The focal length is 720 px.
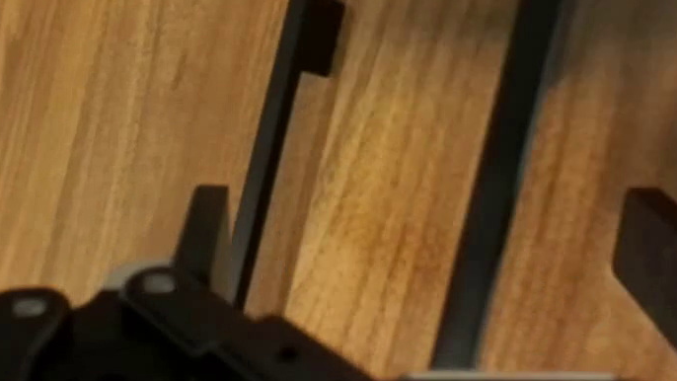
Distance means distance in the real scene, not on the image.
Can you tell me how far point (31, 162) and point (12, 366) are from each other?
1.092ft

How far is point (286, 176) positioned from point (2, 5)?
22.7 cm

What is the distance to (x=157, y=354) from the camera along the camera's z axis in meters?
0.110

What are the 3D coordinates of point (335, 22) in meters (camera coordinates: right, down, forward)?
(-0.002, -0.074, 0.312)

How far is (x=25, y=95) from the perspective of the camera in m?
0.403

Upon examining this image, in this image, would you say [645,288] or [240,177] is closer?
[645,288]

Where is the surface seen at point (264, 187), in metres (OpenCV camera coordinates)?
(-0.030, -0.002, 0.295)

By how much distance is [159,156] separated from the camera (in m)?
0.358

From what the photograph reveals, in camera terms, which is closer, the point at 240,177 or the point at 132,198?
the point at 240,177

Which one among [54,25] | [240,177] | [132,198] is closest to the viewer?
[240,177]

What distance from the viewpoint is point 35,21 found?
0.402 metres

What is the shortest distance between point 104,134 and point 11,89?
81 millimetres

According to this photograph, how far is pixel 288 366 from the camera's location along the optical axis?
0.090m

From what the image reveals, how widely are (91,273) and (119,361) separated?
27.8 centimetres

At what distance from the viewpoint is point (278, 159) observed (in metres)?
0.298

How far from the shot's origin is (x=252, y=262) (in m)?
0.300

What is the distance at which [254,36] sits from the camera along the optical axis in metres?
0.336

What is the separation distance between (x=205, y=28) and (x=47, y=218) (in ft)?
0.460

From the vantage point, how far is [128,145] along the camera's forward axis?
0.366 m

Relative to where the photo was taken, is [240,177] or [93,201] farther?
[93,201]

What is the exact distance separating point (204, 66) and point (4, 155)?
0.147 m

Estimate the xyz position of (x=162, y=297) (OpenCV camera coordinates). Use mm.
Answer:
(-27, 16, 112)

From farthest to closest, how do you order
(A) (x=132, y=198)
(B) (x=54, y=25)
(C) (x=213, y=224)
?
1. (B) (x=54, y=25)
2. (A) (x=132, y=198)
3. (C) (x=213, y=224)
